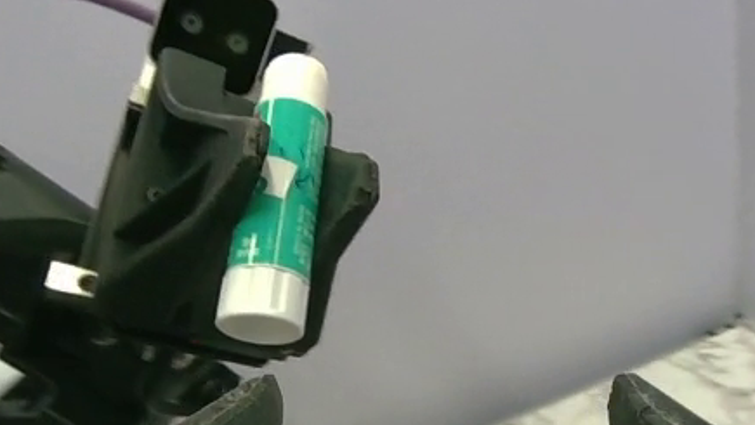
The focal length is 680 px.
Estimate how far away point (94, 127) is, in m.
0.587
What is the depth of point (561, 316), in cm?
87.7
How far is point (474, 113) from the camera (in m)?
0.716
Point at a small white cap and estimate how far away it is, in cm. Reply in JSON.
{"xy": [264, 299], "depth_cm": 15.4}
